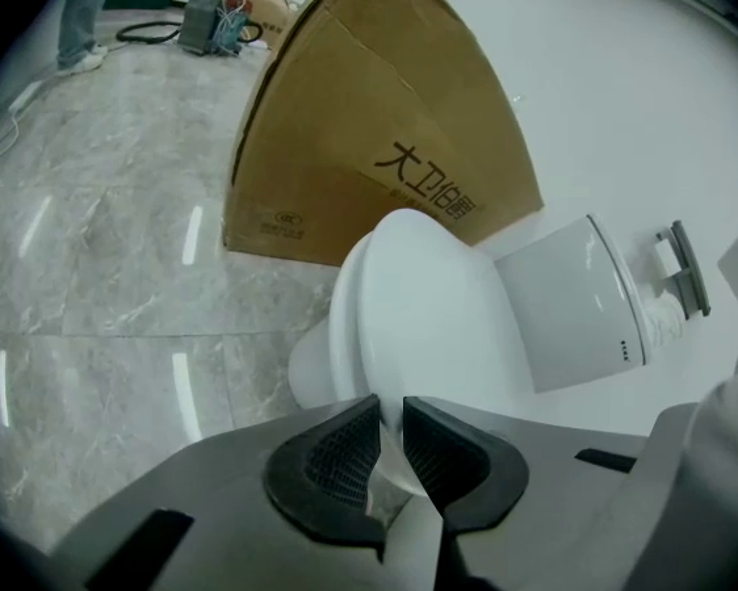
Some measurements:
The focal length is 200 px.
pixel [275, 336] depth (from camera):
47.3 cm
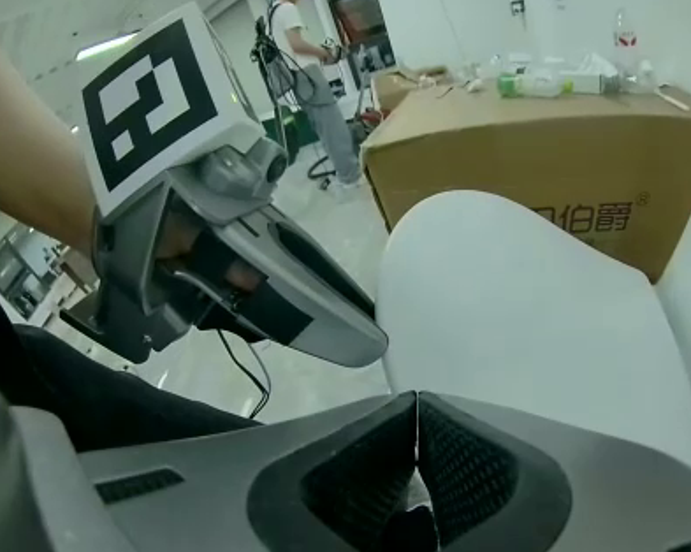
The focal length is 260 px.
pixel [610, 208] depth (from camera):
35.7 cm
